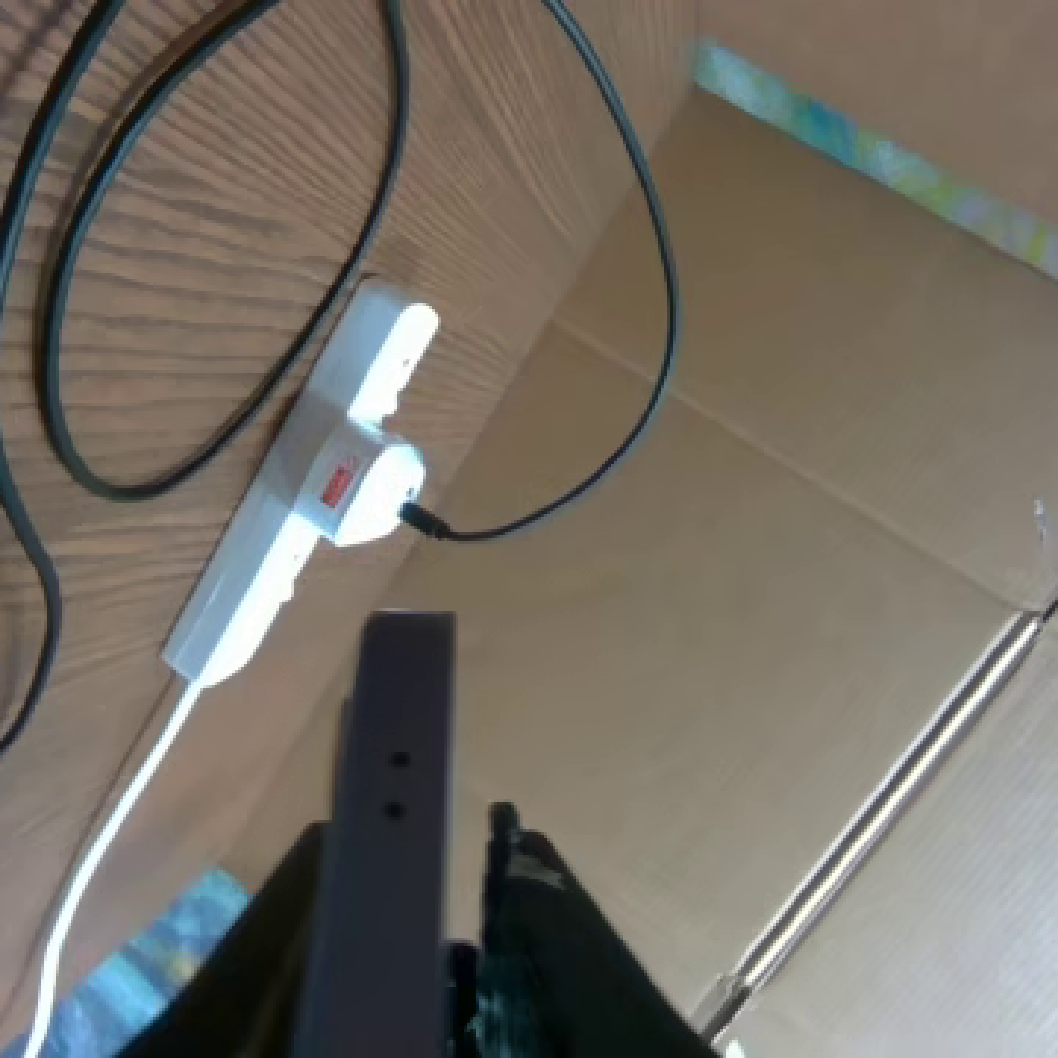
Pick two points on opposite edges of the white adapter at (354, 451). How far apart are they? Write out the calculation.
Actual size ≈ 19.7 cm
Edges: (236, 671), (431, 309)
Apparent size = √((431 − 236)² + (671 − 309)²) = 411 px
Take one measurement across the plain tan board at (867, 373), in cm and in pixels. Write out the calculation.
Actual size ≈ 20.3 cm
Edges: (806, 471), (958, 229)
Apparent size = √((958 − 806)² + (471 − 229)²) = 286 px
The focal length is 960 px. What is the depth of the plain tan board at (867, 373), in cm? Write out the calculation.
Distance from the camera = focal length × actual size / apparent size = 960 × 20.3 / 286 = 68.1 cm
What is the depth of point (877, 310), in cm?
71.0
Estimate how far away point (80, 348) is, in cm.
26.5
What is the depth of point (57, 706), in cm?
38.5
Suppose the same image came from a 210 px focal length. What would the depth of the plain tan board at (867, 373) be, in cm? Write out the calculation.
Distance from the camera = focal length × actual size / apparent size = 210 × 20.3 / 286 = 14.9 cm
